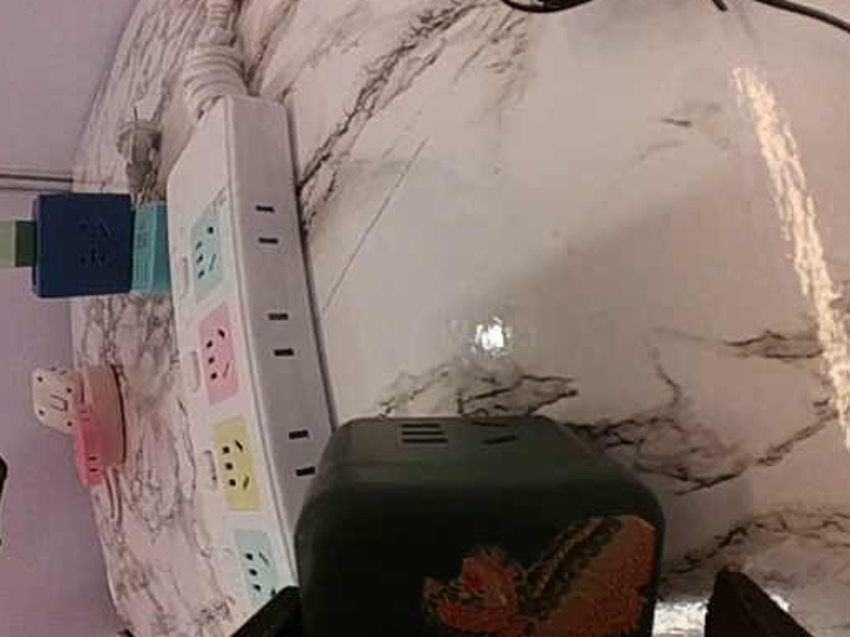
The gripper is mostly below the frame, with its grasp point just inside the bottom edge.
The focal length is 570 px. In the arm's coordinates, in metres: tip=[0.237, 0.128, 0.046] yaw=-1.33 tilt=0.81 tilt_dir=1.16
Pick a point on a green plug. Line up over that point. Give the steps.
Green plug: at (10, 238)
Spot straight below the gripper: (507, 619)
Error right in the picture ≈ -0.298 m
Error up in the picture ≈ 0.107 m
Picture right, in the arm's axes = (cos(yaw), sin(yaw)) = (cos(-1.33), sin(-1.33)) = (0.238, -0.971)
Picture up, in the arm's axes = (-sin(yaw), cos(yaw)) = (0.971, 0.238)
Move = error right · picture right + error up · picture up = -0.298 · (0.238, -0.971) + 0.107 · (0.971, 0.238) = (0.033, 0.315) m
Goal = tip + move = (0.237, 0.128) + (0.033, 0.315) = (0.270, 0.443) m
Length of the move = √(0.033² + 0.315²) = 0.317 m
Lined up before moving (within 0.02 m)? 0.317 ≥ 0.02, so no
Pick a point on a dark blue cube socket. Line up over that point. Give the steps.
Dark blue cube socket: at (85, 229)
Spot straight below the gripper: (507, 619)
Error right in the picture ≈ -0.290 m
Error up in the picture ≈ 0.112 m
Picture right, in the arm's axes = (cos(yaw), sin(yaw)) = (cos(-1.33), sin(-1.33)) = (0.238, -0.971)
Picture up, in the arm's axes = (-sin(yaw), cos(yaw)) = (0.971, 0.238)
Move = error right · picture right + error up · picture up = -0.290 · (0.238, -0.971) + 0.112 · (0.971, 0.238) = (0.040, 0.308) m
Goal = tip + move = (0.237, 0.128) + (0.040, 0.308) = (0.277, 0.436) m
Length of the move = √(0.040² + 0.308²) = 0.311 m
Lined up before moving (within 0.02 m)? 0.311 ≥ 0.02, so no
